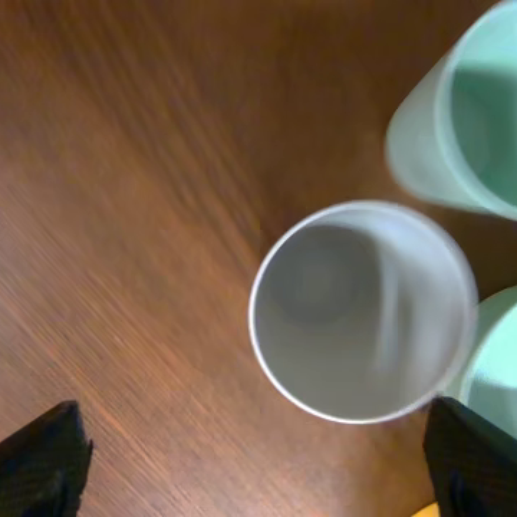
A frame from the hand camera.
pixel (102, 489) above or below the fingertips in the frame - Below
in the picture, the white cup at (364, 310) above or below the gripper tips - Above
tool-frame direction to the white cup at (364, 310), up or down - Down
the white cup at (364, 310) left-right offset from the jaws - Right: 5.5 cm
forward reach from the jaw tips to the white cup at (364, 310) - 13.9 cm
